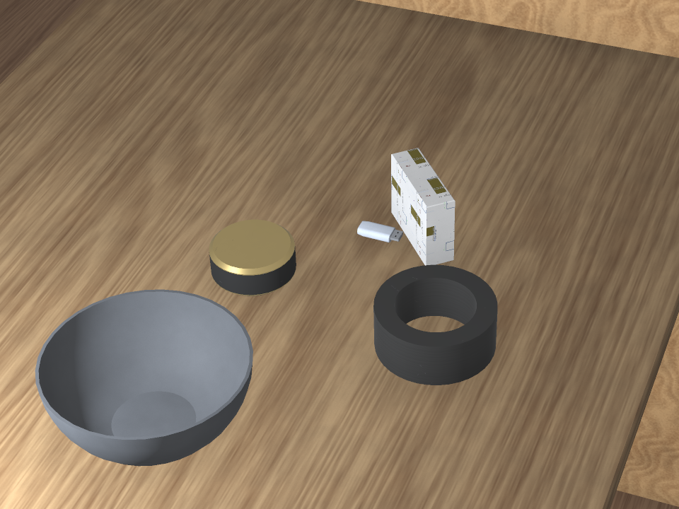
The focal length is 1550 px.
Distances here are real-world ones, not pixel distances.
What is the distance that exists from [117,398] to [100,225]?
10.50 inches

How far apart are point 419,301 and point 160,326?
0.247 m

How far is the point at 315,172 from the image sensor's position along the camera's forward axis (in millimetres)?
1671

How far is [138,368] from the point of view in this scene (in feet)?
4.662

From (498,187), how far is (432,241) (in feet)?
0.497

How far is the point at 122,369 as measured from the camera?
141.7cm

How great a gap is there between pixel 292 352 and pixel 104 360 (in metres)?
0.176

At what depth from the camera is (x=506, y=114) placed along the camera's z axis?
1.744 metres

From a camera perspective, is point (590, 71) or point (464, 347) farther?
point (590, 71)

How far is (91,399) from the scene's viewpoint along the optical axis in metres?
1.392

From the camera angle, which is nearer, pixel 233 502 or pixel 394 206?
pixel 233 502

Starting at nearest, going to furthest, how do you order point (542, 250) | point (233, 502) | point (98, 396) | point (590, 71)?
point (233, 502) → point (98, 396) → point (542, 250) → point (590, 71)

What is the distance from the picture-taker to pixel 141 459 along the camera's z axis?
1289mm

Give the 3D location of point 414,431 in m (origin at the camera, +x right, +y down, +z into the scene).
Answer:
(0.067, 0.157, 1.370)

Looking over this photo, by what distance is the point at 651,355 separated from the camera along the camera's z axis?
1.436 m

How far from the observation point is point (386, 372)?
1.428 m

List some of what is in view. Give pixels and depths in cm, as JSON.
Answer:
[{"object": "can", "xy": [252, 257], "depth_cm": 150.8}]

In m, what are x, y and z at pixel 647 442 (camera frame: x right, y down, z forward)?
(0.443, 0.271, 2.228)
